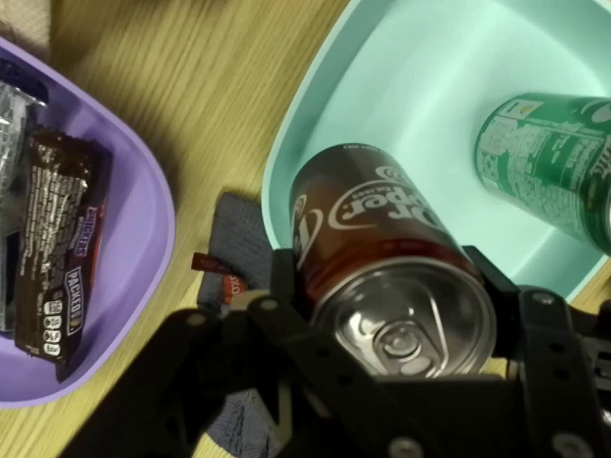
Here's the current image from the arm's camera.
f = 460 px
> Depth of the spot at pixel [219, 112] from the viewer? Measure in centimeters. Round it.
About 24 cm
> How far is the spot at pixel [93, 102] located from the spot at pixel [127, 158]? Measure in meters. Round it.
About 0.04 m
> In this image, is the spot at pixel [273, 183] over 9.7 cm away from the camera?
Yes
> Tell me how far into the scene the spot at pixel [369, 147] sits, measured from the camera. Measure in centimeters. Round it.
About 20 cm
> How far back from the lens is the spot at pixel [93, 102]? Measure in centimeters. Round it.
About 20 cm
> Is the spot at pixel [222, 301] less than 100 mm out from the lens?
No
